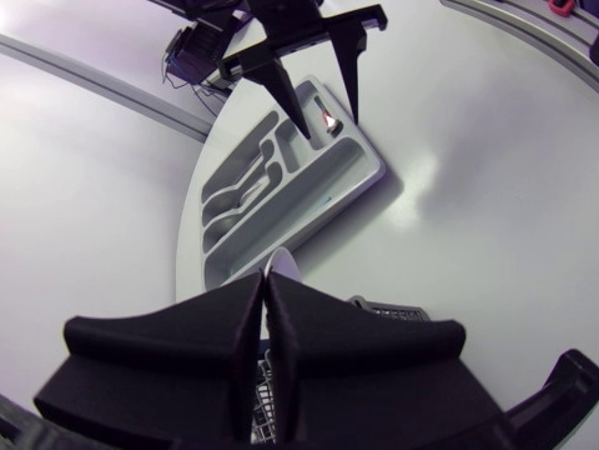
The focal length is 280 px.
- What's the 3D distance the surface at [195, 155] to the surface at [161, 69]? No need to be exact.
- 664 millimetres.
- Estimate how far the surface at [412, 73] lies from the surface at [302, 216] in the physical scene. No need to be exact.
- 271 millimetres.
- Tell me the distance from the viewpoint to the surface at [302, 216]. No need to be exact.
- 428 millimetres.
